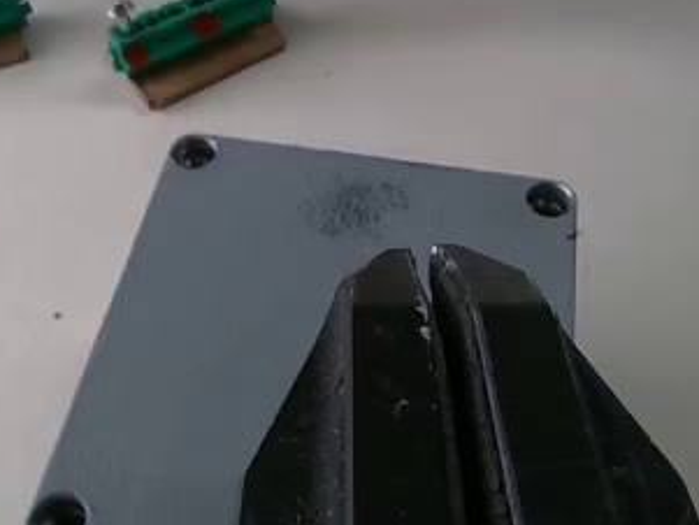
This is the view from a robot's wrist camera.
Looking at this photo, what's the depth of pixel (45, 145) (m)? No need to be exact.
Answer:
Roughly 0.24 meters.
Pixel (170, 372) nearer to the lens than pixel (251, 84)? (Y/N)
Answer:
Y
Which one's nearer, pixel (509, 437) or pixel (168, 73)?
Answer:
Pixel (509, 437) sits closer.
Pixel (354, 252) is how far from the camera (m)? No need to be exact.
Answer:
Maybe 0.15 meters.
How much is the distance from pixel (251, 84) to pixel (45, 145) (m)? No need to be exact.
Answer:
Somewhere around 0.06 meters.
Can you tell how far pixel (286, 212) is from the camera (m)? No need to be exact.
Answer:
The depth is 0.15 meters.
